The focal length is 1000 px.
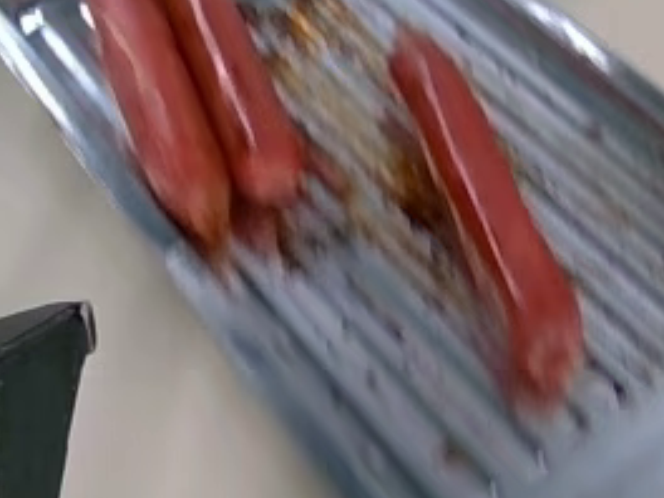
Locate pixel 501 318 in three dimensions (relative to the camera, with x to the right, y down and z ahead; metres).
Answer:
(0.038, 0.016, 0.221)

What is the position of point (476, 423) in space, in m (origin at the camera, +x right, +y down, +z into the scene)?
(0.032, 0.038, 0.214)

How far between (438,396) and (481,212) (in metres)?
0.045

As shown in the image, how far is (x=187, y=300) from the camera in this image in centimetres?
24.4

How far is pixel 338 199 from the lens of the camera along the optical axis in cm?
26.1

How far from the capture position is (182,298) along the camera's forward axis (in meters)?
0.248

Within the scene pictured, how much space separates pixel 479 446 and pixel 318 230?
0.073m

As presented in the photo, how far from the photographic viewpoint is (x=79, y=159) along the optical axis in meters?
0.271

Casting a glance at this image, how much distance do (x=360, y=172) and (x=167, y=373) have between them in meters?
0.077

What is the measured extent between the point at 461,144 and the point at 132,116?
83 mm

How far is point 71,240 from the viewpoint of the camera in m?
0.265

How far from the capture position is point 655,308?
23.7cm

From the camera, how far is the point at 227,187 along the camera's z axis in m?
0.250

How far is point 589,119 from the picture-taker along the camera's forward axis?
28.8 cm

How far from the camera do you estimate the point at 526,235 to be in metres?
0.227

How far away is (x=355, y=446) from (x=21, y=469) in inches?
5.16

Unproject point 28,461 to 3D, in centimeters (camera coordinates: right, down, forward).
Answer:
(-2.6, 1.8, 8.8)

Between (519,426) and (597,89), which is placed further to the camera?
(597,89)

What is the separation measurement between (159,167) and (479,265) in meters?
0.081
